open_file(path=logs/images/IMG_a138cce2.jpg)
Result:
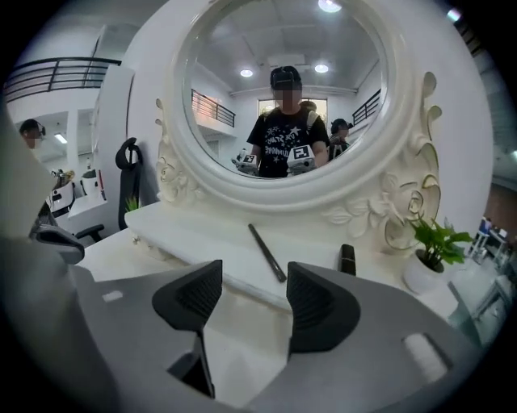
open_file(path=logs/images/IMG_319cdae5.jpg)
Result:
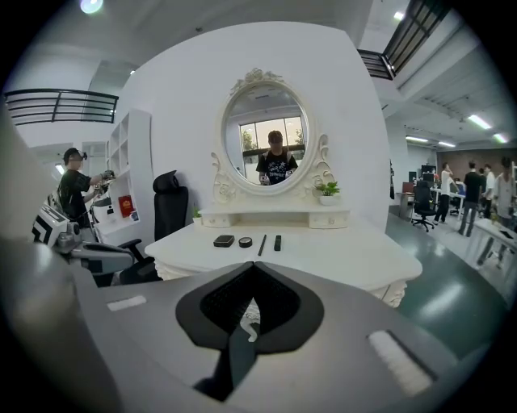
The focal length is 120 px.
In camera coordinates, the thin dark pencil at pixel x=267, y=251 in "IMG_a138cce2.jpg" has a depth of 17.1cm.
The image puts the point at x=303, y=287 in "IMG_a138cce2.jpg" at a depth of 6.9cm.
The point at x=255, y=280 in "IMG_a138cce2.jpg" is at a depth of 13.0cm.
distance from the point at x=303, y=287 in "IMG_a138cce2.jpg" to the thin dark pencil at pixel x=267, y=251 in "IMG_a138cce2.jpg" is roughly 10.4cm
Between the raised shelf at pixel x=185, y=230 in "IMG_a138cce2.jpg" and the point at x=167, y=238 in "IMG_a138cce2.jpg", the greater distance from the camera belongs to the raised shelf at pixel x=185, y=230 in "IMG_a138cce2.jpg".
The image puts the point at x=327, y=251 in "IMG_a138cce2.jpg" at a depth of 17.5cm.
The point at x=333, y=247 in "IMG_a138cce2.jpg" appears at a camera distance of 17.9cm.
